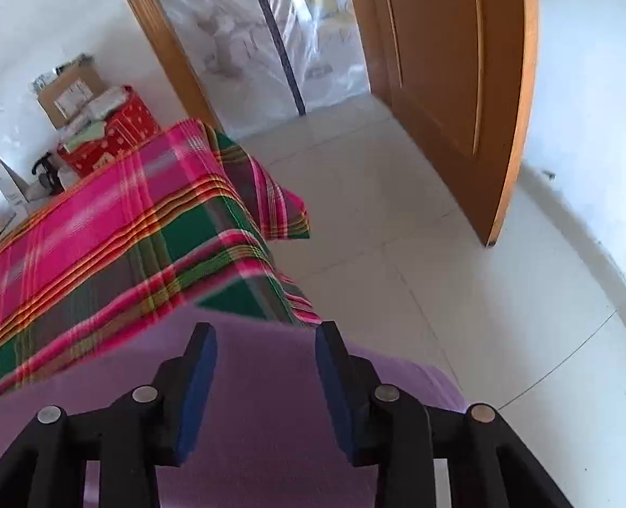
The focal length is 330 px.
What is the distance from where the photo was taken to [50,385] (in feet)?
0.445

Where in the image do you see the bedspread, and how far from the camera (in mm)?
(99, 255), 206 mm

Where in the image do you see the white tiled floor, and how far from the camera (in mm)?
[458, 298], 847 mm

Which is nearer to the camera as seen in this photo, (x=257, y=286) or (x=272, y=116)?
(x=257, y=286)

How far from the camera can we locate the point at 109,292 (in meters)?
0.181

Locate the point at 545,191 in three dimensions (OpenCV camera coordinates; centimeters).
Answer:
(79.2, -19.6, 88.7)

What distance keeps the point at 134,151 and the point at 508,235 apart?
101.9 cm

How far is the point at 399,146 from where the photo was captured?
4.094 ft

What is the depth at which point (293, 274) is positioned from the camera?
3.311 ft

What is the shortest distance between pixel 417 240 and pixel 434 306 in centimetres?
22.4

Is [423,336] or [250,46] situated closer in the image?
[423,336]

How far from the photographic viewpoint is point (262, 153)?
1398 mm

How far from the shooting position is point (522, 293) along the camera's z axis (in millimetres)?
797

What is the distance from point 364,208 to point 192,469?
1049mm

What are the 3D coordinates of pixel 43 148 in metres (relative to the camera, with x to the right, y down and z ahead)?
(-1.000, -0.398, 0.876)

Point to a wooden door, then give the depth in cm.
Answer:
[447,30], 65.0 cm

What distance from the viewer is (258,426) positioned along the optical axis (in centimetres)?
11.8

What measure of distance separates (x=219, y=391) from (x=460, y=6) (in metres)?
0.845

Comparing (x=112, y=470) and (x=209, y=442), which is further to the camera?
(x=209, y=442)

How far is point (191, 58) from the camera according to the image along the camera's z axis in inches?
43.82
